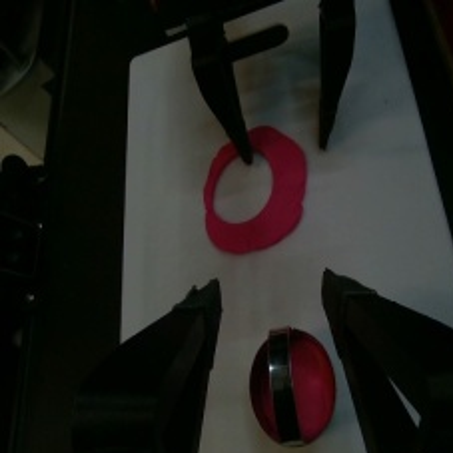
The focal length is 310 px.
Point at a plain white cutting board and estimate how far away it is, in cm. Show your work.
Pixel: (376, 216)
Edge pixels: (125, 308), (445, 224)
Apparent span = √((445 − 125)² + (308 − 224)²) = 331 px
Real span ≈ 25.4 cm
Depth = focal length × real span ÷ apparent span = 310 × 25.4 ÷ 331 = 23.8 cm
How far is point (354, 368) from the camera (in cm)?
11.6
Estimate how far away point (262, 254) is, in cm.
24.5
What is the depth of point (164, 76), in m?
0.327
